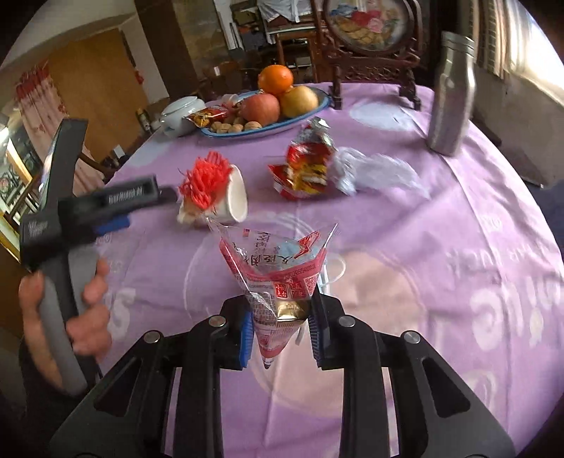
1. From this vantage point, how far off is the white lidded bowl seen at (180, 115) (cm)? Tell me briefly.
Somewhere near 46.3 centimeters.
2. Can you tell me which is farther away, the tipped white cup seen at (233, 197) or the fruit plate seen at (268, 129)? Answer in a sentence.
The fruit plate is more distant.
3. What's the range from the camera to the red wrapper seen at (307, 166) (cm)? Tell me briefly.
25.1 centimeters or so.
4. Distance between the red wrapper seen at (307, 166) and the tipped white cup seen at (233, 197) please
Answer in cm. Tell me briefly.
Estimated: 9.5 centimeters.
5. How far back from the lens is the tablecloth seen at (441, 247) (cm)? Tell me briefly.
18.5 centimeters from the camera.
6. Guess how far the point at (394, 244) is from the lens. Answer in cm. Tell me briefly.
About 20.2 centimeters from the camera.
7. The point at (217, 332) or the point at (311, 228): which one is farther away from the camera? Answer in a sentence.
My answer is the point at (311, 228).
